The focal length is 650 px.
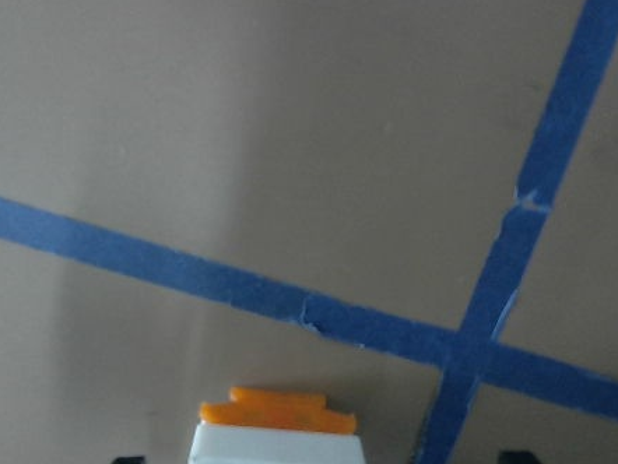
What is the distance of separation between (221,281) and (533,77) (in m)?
0.085

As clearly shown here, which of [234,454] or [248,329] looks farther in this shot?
[248,329]

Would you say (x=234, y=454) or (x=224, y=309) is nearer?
(x=234, y=454)

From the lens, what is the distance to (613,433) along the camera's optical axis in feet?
0.548

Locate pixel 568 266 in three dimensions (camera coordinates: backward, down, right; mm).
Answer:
(-157, 8, 62)

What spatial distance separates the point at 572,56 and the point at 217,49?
7.9 centimetres

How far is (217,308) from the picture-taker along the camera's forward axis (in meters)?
0.157

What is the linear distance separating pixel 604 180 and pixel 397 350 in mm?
62

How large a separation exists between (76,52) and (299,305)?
0.078 metres

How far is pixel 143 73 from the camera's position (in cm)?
14.5

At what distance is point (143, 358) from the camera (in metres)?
0.159

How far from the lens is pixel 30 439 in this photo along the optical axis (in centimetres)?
16.3

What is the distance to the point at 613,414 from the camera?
6.53 inches

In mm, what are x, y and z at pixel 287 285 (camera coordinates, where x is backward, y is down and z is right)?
(-156, 13, -5)

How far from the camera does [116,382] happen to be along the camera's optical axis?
16.0cm

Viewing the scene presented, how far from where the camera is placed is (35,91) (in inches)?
5.70

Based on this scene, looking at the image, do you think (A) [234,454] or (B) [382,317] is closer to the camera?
(A) [234,454]

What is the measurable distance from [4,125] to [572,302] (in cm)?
14.1

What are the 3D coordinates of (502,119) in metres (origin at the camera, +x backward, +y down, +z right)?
(-0.150, -0.026, 0.044)

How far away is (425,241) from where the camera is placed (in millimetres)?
155

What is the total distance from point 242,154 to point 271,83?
0.057 feet
